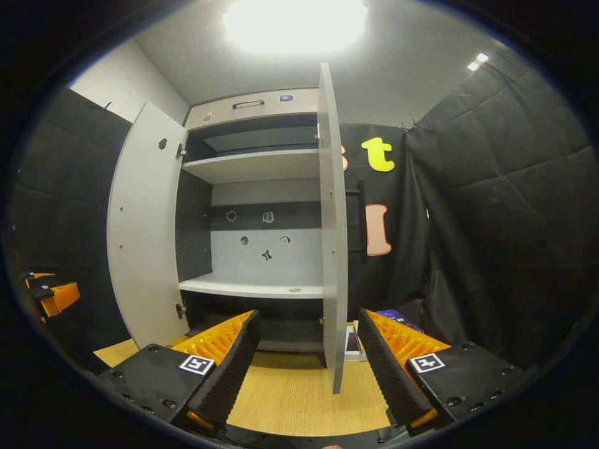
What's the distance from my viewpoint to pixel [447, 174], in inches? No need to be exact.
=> ~30 in
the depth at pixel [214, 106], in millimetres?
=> ~548 mm
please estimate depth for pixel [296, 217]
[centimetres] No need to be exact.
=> ~80 cm
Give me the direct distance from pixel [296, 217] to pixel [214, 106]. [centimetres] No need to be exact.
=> ~58 cm
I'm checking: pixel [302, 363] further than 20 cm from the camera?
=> Yes
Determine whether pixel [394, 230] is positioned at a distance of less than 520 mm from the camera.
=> No
